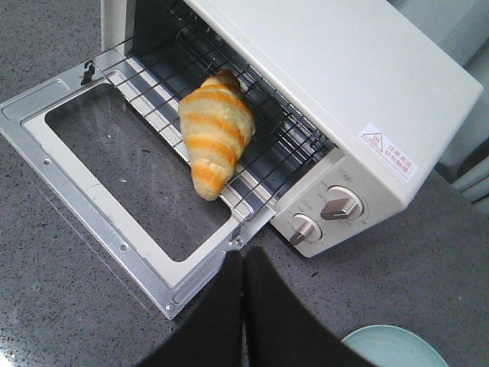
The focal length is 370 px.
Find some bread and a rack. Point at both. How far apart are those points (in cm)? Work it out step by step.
Bread: at (216, 118), depth ≈ 37.4 cm
Rack: at (155, 74), depth ≈ 46.7 cm
Offset across the image ≈ 10.8 cm
Depth offset = 46.7 - 37.4 = 9.3 cm
Total distance = √(offset across the image² + depth offset²) = √(10.8² + 9.3²) = 14.3 cm
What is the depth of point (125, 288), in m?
0.387
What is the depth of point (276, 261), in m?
0.457
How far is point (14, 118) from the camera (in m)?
0.387
